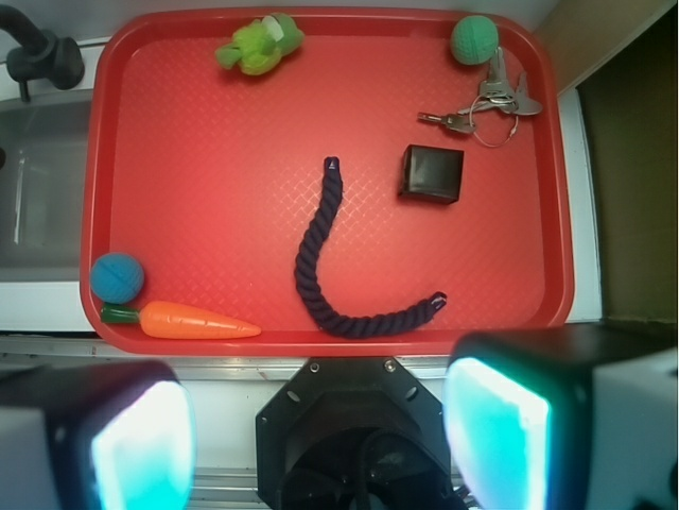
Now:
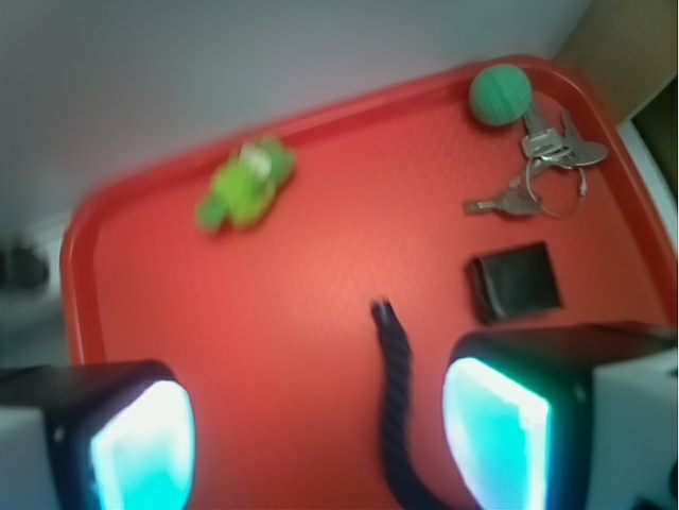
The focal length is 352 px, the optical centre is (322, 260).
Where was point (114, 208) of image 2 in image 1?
[153, 35]
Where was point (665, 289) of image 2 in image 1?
[549, 223]
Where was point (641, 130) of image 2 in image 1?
[583, 110]
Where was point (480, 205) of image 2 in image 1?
[430, 117]
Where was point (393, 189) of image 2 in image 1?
[370, 85]
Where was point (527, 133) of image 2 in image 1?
[487, 78]
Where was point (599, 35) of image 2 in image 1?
[566, 18]
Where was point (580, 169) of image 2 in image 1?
[517, 117]
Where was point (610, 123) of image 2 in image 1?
[553, 90]
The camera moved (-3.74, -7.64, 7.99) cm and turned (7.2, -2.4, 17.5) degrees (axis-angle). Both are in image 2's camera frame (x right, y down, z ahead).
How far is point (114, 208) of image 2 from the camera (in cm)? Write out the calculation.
Same point in image 1: (153, 35)
Lens distortion: too large to triangulate
Depth by eye ≈ 26.1 cm
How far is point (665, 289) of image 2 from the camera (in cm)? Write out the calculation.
Same point in image 1: (549, 223)
Lens distortion: too large to triangulate
Depth by eye ≈ 21.7 cm
